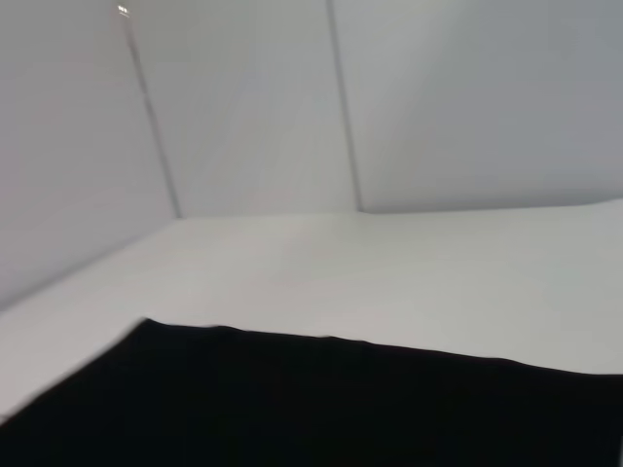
> Depth estimate for point x=580, y=213, please.
1) 75.7 cm 2) 34.9 cm 3) 164.5 cm 4) 16.0 cm
1
> Could you tell me how far apart point x=62, y=172 and point x=580, y=213 really are?
1) 77.4 cm 2) 158.8 cm
1
> Give me the direct distance from point x=400, y=250 to point x=368, y=175.
1) 9.2 cm 2) 19.9 cm
2
> How far from the camera would you say point x=62, y=172 is?
1) 49.7 cm 2) 95.6 cm
2
> Can you tell how far point x=458, y=165 is from the camera?
1) 83.9 cm 2) 156.4 cm
1
